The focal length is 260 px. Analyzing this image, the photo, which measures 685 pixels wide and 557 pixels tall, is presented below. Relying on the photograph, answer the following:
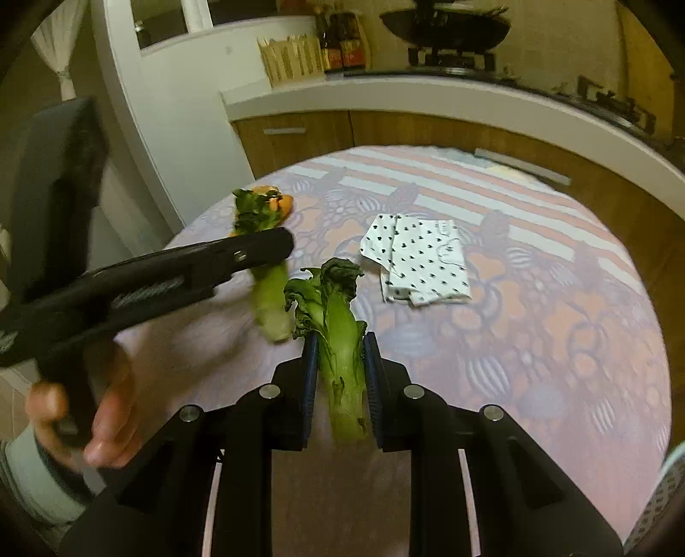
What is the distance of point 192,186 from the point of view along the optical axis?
1.897 feet

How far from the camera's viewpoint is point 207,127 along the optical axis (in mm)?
534

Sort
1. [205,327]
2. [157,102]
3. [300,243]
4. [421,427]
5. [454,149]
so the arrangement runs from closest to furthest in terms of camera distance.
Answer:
[421,427] < [205,327] < [300,243] < [454,149] < [157,102]

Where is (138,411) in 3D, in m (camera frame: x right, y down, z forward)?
(-0.168, 0.110, 0.147)

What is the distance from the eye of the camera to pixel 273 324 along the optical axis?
0.518 feet

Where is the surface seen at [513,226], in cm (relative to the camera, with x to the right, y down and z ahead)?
(16.2, -4.9, 20.8)

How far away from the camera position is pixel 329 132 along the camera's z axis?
0.447 metres

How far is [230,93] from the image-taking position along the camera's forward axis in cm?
53.1

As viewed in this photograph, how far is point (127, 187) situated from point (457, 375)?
1.066m

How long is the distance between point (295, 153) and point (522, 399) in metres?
0.598

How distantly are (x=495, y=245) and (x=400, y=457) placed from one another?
18.1 centimetres

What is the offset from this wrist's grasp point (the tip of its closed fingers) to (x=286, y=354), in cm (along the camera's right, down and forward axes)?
(-3.8, 1.4, 4.0)

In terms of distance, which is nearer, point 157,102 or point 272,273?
point 272,273

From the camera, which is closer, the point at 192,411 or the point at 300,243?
the point at 192,411

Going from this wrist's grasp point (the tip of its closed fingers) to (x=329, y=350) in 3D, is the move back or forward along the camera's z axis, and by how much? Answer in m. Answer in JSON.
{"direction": "back", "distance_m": 0.021}

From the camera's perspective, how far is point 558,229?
19.3cm

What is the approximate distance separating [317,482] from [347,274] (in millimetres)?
115

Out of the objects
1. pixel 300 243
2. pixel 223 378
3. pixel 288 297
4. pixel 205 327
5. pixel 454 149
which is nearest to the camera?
pixel 288 297

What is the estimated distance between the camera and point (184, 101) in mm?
444

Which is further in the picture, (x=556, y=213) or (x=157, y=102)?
(x=157, y=102)

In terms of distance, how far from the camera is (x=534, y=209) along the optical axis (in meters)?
0.217

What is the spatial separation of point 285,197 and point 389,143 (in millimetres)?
240

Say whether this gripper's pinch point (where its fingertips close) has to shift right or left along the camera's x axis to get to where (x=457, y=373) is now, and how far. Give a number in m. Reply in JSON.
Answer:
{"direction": "right", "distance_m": 0.068}

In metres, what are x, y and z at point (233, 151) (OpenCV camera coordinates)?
(-0.305, -0.357, 0.637)

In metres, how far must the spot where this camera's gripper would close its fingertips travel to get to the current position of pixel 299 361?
0.040

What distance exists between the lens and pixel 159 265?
6.7cm

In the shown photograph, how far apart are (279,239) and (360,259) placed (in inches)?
3.51
